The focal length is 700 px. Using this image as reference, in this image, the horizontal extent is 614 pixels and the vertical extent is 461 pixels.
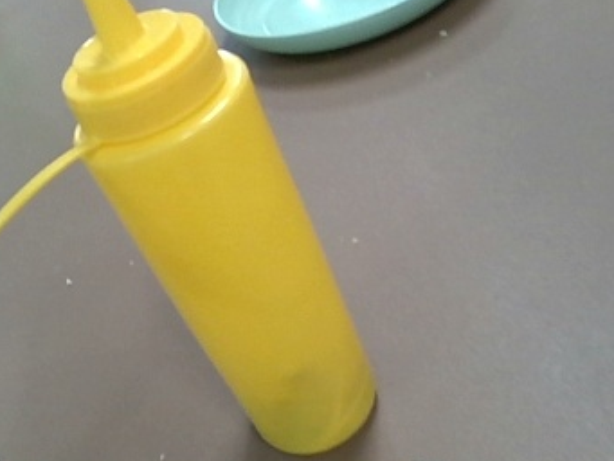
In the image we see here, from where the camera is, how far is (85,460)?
0.272 metres

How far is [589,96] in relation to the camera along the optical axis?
13.00 inches

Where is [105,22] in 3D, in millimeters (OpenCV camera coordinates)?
(-45, -46, 152)

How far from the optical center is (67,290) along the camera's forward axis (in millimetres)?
356

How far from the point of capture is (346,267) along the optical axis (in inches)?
11.90

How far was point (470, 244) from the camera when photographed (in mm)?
289

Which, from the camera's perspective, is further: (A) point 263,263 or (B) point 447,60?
(B) point 447,60

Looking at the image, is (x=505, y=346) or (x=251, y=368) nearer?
(x=251, y=368)

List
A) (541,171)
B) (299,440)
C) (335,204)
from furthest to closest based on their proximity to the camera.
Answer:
1. (335,204)
2. (541,171)
3. (299,440)

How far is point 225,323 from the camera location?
0.193 meters

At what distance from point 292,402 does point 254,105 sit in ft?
0.323

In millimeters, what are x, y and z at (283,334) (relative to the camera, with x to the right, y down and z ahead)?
(-7, 30, 200)

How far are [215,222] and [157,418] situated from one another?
0.137m

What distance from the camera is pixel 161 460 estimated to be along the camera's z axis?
0.855 ft

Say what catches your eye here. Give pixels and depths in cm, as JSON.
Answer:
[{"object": "bottle", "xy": [218, 258], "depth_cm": 17.6}]

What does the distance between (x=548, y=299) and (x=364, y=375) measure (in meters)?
0.074

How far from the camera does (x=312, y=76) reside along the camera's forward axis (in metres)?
0.429

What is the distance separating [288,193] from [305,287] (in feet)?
0.094
